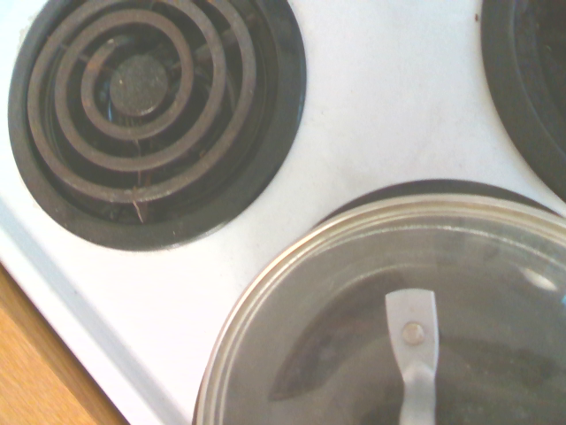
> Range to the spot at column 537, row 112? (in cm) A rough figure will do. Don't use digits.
twenty-six centimetres
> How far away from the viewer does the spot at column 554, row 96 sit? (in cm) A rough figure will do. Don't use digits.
twenty-six centimetres
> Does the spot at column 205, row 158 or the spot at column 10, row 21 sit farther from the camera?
the spot at column 10, row 21
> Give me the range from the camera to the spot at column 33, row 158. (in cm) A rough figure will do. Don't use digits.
thirty-one centimetres
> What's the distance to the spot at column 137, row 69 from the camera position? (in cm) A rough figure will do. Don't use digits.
thirty-one centimetres
